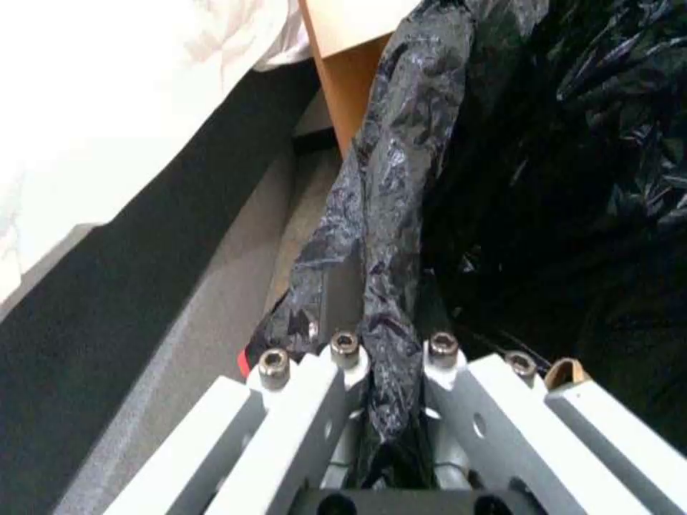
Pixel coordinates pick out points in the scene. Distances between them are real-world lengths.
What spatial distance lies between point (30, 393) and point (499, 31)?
0.361 metres

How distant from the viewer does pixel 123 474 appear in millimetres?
322

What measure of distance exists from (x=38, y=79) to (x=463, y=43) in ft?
0.952

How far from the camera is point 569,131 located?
18.0 centimetres

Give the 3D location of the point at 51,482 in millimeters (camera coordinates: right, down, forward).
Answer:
(-240, 136, 280)

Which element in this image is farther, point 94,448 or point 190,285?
point 190,285

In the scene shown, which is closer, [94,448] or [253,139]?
[94,448]

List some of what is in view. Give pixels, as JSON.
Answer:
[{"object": "black bag", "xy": [391, 236]}]

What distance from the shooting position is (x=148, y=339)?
36.7cm

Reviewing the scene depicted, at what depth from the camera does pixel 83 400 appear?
30.4 centimetres

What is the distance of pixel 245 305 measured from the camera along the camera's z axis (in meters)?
0.558

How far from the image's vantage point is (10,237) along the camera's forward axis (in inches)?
9.30

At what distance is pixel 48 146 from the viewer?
0.814 ft

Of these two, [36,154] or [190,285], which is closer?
[36,154]

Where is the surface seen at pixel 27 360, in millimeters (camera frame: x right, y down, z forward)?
(-243, 58, 263)

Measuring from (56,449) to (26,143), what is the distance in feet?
0.606

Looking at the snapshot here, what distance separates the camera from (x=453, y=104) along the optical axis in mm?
118

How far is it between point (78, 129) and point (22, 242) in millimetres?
74
